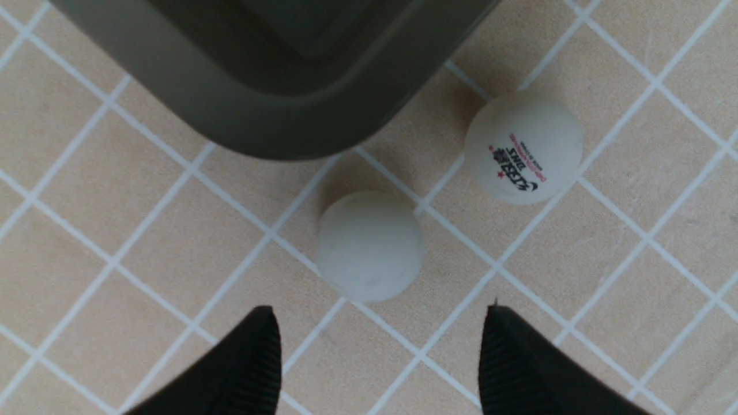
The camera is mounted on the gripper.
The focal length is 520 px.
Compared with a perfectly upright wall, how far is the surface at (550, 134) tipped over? 75°
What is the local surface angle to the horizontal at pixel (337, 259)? 26°
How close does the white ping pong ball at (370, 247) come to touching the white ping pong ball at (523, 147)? 1.0 inches
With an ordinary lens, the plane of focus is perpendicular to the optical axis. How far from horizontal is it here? 5°
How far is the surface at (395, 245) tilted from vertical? 68°
